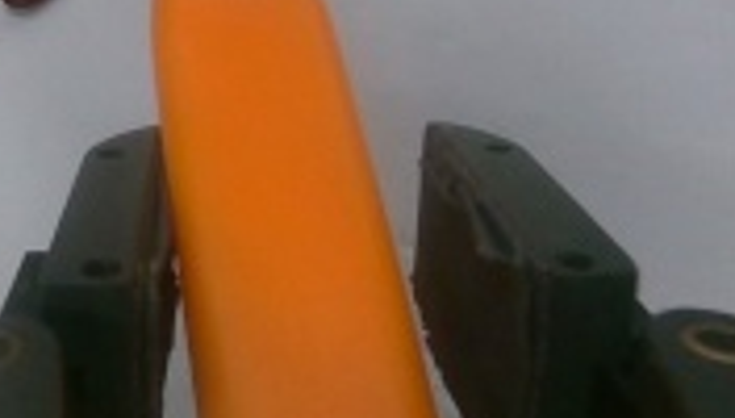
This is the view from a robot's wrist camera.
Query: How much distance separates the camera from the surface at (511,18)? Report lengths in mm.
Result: ~188 mm
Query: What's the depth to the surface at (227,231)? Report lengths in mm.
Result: ~79 mm
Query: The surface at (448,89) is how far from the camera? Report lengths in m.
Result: ~0.180 m
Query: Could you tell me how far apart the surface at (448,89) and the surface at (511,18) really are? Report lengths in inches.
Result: ~0.8 in
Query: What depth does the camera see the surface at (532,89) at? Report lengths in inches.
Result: ~7.2 in
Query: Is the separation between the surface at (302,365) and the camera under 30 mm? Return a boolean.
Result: false
